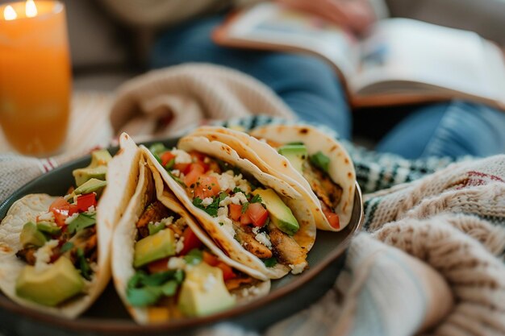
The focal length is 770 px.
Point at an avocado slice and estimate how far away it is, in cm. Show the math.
Pixel: (50, 283)
Edge pixels: (16, 288), (81, 278)
Apparent size = sqrt((81 - 16)^2 + (288 - 278)^2) = 66 px
True size ≈ 4.0 cm
Distance = focal length * true size / apparent size = 770 * 4.0 / 66 = 46.7 cm
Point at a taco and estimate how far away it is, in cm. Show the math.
Pixel: (239, 205)
Edge pixels: (154, 147), (306, 259)
Apparent size = sqrt((306 - 154)^2 + (259 - 147)^2) = 189 px
True size ≈ 13.3 cm
Distance = focal length * true size / apparent size = 770 * 13.3 / 189 = 54.2 cm
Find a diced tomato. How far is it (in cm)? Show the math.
Pixel: (219, 264)
Edge pixels: (203, 252), (234, 277)
Apparent size = sqrt((234 - 203)^2 + (277 - 252)^2) = 40 px
True size ≈ 2.6 cm
Distance = focal length * true size / apparent size = 770 * 2.6 / 40 = 50.0 cm
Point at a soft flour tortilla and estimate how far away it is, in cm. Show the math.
Pixel: (262, 178)
Edge pixels: (144, 147), (307, 250)
Apparent size = sqrt((307 - 144)^2 + (250 - 147)^2) = 193 px
True size ≈ 13.6 cm
Distance = focal length * true size / apparent size = 770 * 13.6 / 193 = 54.3 cm
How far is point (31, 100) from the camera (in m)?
0.752
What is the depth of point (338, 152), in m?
0.606
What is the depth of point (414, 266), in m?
0.484
